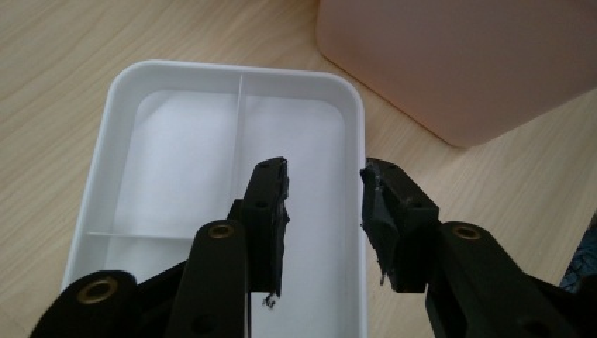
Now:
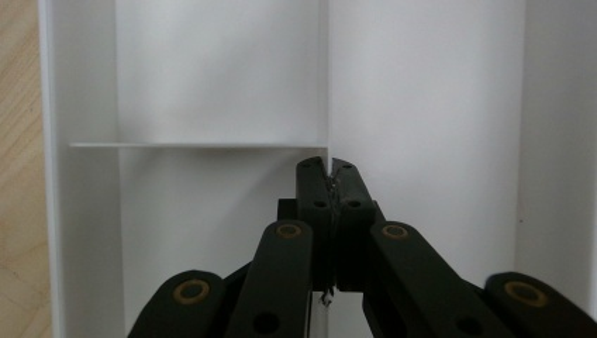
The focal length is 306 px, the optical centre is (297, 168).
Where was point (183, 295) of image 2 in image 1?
on the gripper
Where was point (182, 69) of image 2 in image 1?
[155, 198]
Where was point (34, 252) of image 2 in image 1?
[40, 313]
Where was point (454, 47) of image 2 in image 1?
[308, 186]
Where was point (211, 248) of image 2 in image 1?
hidden
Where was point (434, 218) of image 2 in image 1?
[301, 288]
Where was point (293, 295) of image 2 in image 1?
on the gripper
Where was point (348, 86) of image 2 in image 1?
hidden
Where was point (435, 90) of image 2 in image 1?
[299, 210]
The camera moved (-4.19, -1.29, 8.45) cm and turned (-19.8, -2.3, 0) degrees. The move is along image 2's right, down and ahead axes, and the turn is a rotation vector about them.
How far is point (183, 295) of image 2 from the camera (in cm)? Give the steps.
Same point in image 1: it moves with the camera, so can't triangulate
Depth by eye ≈ 5.6 cm
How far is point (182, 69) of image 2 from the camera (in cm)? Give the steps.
Same point in image 1: (155, 198)
Lens distortion: small
With the camera's turn undone = (155, 198) rotated by (19.8, 2.3, 0) degrees = (166, 91)
Parallax in y = 91 − 69 = 22 px
Pixels from centre = 91 − 168 = -77 px
Depth = (focal length × move down − pixels from centre × move ahead) ÷ parallax = (306 × (-1.29) − (-77) × 8.45) ÷ 22 = (-394.74 − (-650.65)) ÷ 22 = 255.91 ÷ 22 = 11.6 cm
